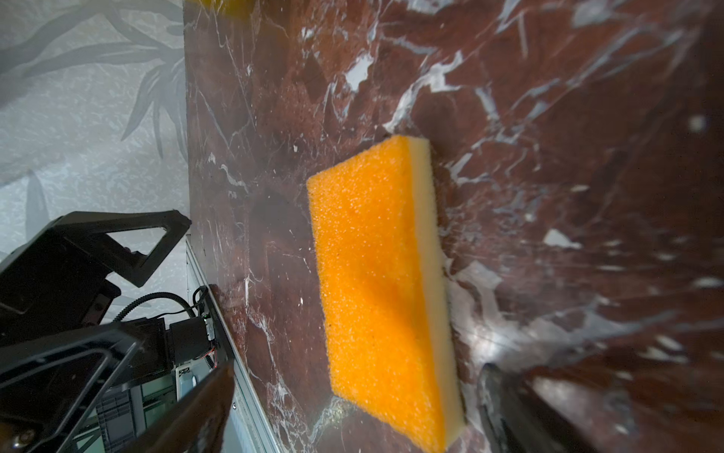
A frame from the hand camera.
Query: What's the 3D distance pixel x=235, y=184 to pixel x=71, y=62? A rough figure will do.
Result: 452 millimetres
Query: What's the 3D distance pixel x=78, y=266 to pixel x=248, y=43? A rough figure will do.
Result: 229 millimetres
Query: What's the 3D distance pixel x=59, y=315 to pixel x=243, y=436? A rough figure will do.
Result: 318 millimetres
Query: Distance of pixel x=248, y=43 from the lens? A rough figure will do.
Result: 254 millimetres
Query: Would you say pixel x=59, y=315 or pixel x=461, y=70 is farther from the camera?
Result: pixel x=59, y=315
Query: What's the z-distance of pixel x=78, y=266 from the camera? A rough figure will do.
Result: 181 millimetres
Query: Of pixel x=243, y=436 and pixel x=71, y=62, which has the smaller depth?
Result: pixel x=243, y=436
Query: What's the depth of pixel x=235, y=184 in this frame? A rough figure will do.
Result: 319 millimetres
